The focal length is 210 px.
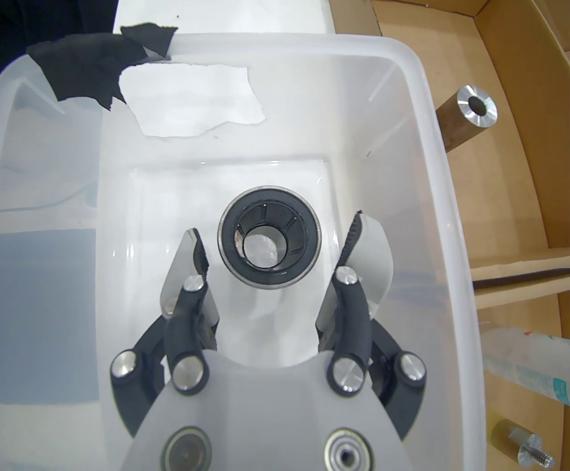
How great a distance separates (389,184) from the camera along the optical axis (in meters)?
0.115

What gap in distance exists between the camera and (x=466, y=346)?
0.075 meters

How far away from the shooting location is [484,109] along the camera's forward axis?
0.151 meters

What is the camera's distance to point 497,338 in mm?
146

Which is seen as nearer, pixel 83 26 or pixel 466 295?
pixel 466 295

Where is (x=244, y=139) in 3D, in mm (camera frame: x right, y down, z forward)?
(-26, -64, 159)

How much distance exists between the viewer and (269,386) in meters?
0.054

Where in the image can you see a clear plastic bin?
(427, 111)

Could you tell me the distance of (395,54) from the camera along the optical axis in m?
0.097

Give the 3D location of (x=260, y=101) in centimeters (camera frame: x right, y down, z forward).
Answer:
(-1.1, -7.2, 12.3)

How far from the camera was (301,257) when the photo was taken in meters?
0.104

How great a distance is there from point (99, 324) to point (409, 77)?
0.251 m

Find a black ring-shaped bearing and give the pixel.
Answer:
(269, 241)

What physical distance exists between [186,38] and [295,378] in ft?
0.439

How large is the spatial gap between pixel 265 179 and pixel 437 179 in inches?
4.99

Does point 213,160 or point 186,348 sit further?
point 213,160

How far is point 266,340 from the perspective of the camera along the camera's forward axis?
0.161 m

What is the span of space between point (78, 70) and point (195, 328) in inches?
5.01

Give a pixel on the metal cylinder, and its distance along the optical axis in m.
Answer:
[468, 119], 0.147 m

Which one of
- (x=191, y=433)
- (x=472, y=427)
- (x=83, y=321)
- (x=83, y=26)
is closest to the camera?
(x=191, y=433)
